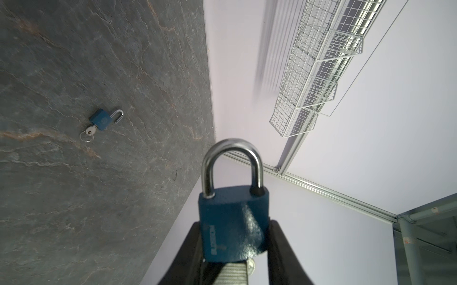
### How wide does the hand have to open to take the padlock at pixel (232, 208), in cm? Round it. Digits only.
4

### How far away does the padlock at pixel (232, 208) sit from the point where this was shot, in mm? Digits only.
78

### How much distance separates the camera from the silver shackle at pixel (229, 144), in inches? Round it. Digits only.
3

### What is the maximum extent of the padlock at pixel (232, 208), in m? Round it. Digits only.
0.06

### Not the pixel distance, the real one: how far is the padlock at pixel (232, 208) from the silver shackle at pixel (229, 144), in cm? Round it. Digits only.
3

